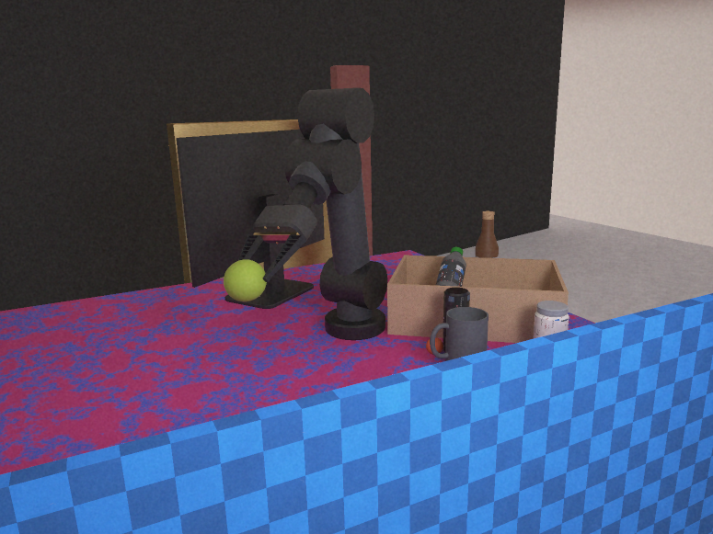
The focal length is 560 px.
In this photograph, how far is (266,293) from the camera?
60.77 inches

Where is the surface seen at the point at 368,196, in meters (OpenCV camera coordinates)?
(0.059, -0.347, 2.725)

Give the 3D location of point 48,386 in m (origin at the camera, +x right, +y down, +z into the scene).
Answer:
(-0.590, 0.229, 1.062)

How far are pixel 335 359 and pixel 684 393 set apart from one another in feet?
2.03

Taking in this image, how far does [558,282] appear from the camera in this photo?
4.085 feet

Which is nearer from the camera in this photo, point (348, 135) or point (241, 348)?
point (348, 135)

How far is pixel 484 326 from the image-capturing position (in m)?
1.06

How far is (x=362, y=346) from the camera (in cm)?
121.0

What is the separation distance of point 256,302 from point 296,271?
0.33 meters

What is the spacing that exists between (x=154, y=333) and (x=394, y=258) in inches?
34.38

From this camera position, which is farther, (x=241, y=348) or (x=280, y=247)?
(x=280, y=247)

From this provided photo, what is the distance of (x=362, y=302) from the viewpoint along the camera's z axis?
121.5 cm

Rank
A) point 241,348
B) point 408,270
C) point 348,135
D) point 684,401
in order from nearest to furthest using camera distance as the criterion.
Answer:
point 684,401, point 348,135, point 241,348, point 408,270

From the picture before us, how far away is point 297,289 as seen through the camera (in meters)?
1.57

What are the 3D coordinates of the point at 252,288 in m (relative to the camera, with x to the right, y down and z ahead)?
(-0.176, 0.036, 0.942)

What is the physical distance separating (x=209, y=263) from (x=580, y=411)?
922mm

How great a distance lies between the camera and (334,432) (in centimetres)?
55.2

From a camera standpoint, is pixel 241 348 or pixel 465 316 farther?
pixel 241 348

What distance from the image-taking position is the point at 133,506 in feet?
1.56

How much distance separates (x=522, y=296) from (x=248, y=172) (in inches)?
29.23

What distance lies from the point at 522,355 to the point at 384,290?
0.65m

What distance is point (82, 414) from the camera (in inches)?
37.82

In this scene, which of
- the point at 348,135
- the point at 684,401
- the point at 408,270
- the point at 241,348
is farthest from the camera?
the point at 408,270
